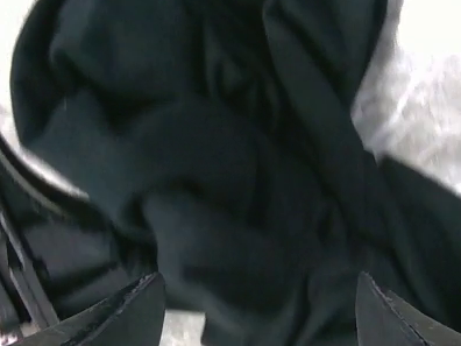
the black cloth seen at 186,86 depth (m) = 0.178
the black cloth seen at 186,86 L/R = left
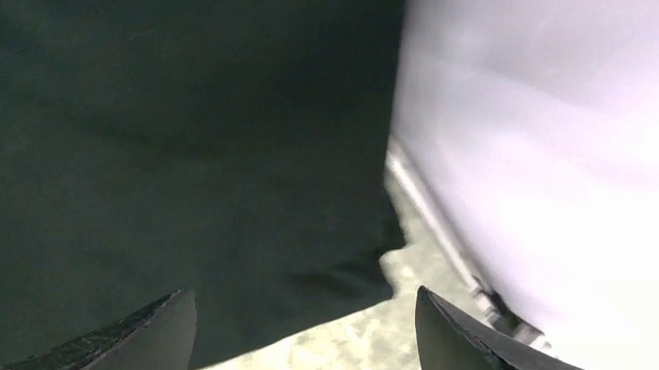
the black cloth seen at 166,139 depth (m) = 0.194
the black cloth seen at 166,139 L/R = left
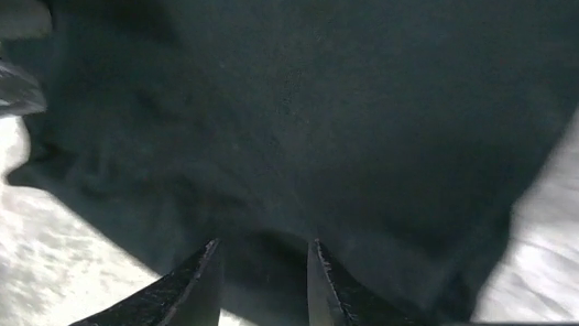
the black cloth seen at 266,93 depth (m) = 0.180
